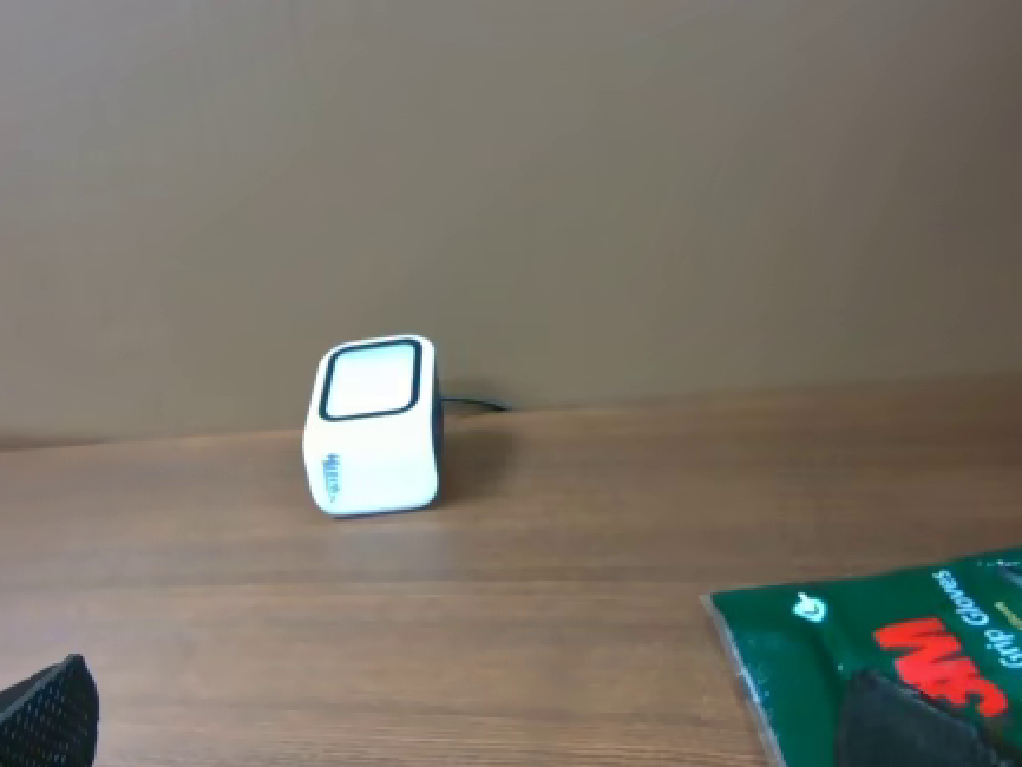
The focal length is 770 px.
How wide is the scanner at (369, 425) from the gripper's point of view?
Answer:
~9.2 centimetres
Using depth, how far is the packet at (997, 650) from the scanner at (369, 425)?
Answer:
~35.8 centimetres
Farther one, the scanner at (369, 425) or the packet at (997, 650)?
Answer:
the scanner
